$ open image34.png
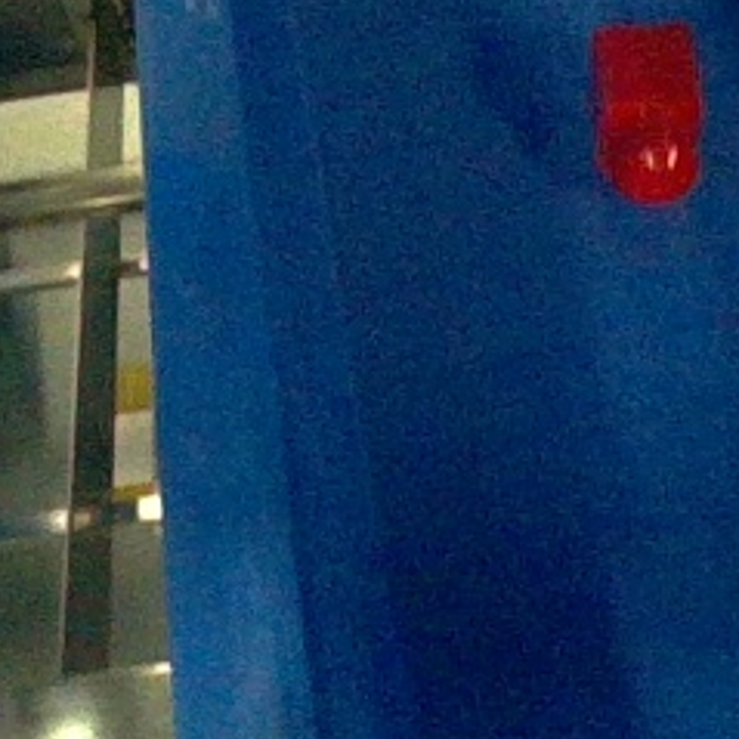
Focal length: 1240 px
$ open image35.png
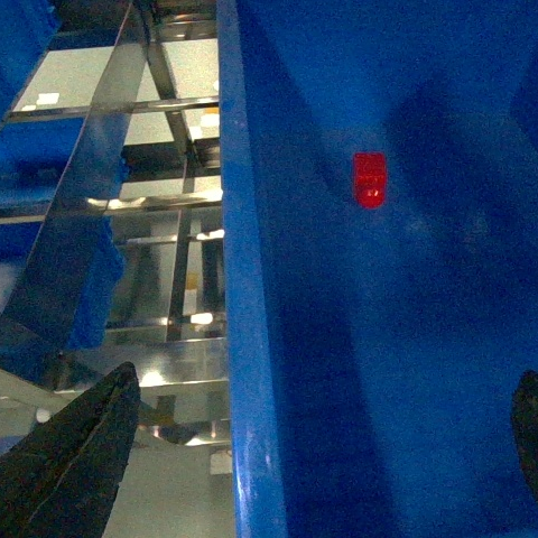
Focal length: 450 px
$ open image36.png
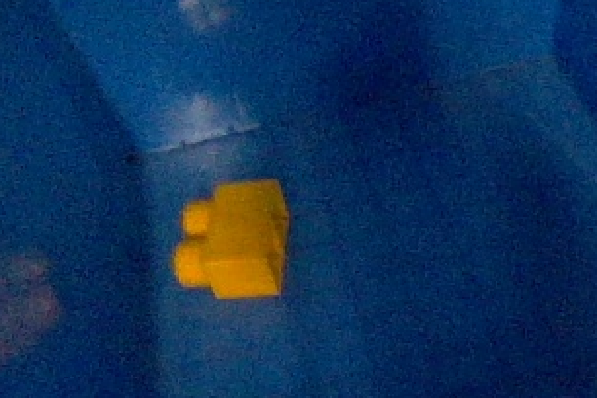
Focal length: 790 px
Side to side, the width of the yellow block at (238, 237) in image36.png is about 2 inches.
